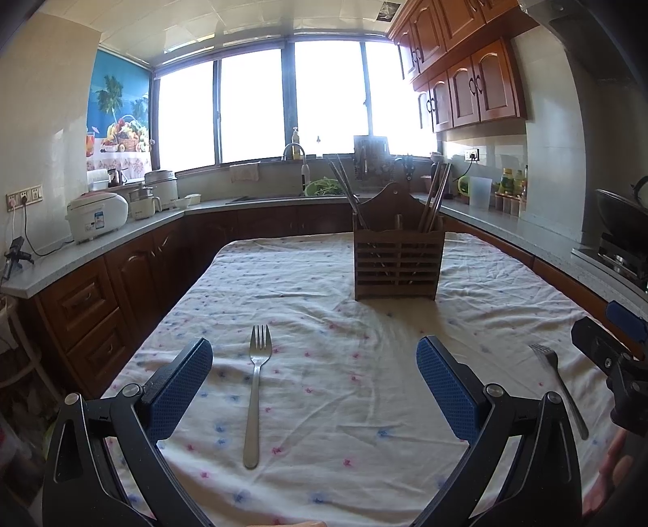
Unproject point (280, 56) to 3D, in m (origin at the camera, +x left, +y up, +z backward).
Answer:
(0.271, 1.856, -1.622)

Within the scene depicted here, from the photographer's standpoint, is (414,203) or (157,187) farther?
(157,187)

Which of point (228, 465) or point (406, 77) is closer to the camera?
point (228, 465)

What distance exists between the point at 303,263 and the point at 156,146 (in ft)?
7.377

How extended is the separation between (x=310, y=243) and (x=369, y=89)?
184.5cm

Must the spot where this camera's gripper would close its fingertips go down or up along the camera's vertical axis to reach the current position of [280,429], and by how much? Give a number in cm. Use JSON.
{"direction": "down", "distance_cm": 10.9}

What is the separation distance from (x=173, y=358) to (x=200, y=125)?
2.247 m

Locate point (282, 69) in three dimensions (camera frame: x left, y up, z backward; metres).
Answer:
(0.256, 1.708, -1.673)

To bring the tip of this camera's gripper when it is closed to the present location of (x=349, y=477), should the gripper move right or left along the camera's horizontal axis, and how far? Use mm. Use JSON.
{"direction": "right", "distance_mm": 29}

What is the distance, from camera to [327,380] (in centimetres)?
24.4

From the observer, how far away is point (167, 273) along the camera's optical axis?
3.967 feet

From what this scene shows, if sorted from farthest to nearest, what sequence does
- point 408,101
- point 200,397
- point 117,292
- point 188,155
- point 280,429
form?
point 188,155, point 408,101, point 117,292, point 200,397, point 280,429

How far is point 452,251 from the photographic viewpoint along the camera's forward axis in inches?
23.17

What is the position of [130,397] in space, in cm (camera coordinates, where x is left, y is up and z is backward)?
(5.9, -4.3, -5.7)

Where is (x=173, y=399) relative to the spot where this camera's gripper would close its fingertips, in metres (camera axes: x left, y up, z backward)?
(0.048, -0.012, 0.061)

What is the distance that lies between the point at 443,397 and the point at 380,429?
13.8 cm

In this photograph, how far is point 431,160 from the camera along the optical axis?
5.947 ft

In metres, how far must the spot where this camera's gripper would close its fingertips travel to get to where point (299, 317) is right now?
0.233

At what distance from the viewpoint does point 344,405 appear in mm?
210

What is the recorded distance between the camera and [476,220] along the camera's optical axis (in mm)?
773

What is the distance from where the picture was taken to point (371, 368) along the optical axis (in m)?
0.256

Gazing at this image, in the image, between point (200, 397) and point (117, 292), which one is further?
point (117, 292)

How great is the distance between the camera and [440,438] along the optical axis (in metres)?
0.158

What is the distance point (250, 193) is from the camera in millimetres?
1861

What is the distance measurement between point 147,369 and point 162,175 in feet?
5.629

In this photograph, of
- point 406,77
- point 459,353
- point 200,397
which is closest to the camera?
point 200,397

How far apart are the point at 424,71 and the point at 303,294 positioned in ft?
5.645
